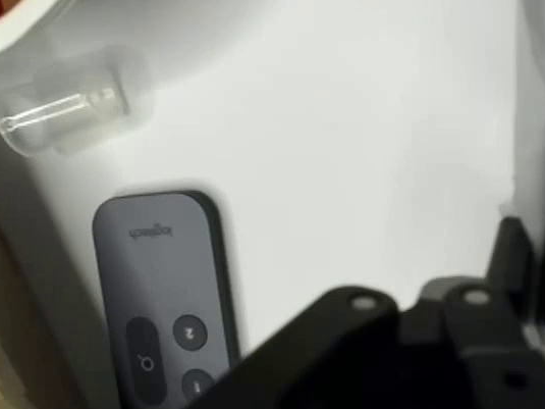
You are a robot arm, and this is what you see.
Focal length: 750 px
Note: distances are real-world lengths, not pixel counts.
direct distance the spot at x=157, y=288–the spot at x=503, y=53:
14.2 cm
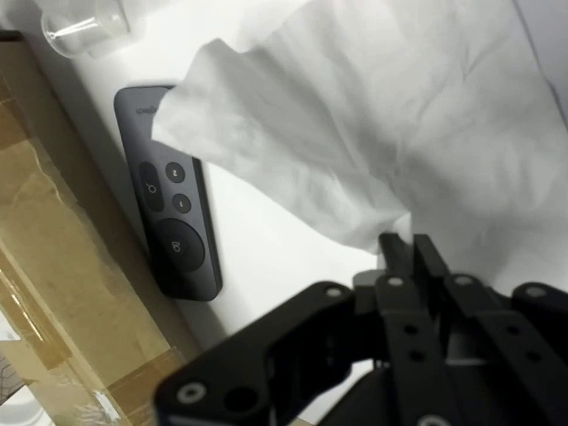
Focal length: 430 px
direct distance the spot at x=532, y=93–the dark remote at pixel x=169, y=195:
20.3 cm
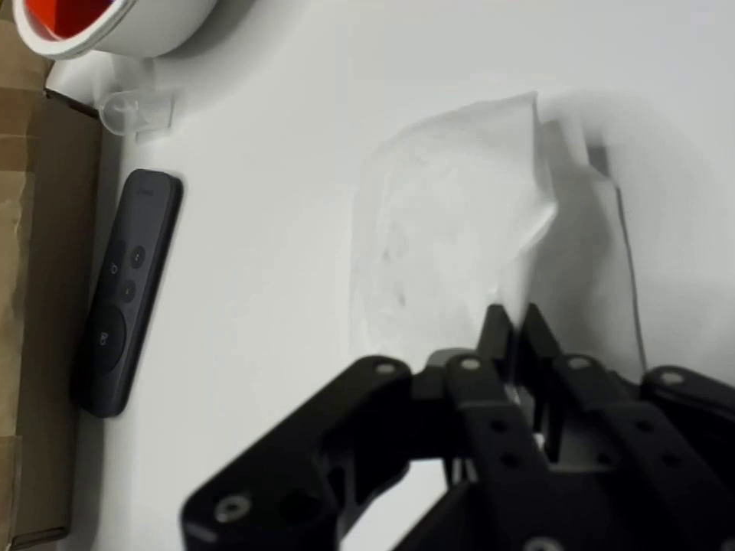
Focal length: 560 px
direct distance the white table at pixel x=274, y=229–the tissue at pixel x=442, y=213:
11.9 cm
